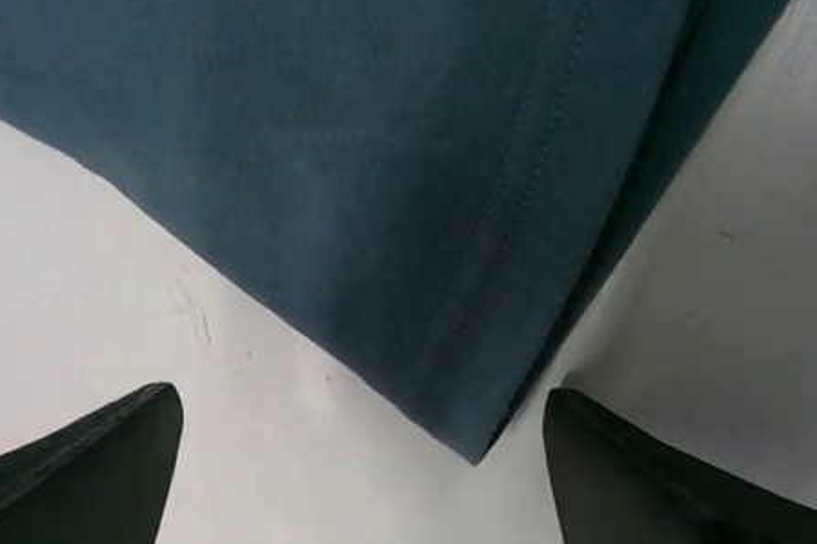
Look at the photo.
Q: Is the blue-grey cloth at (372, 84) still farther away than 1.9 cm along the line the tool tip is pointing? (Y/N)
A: Y
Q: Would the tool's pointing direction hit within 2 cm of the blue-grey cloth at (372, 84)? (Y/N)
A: N
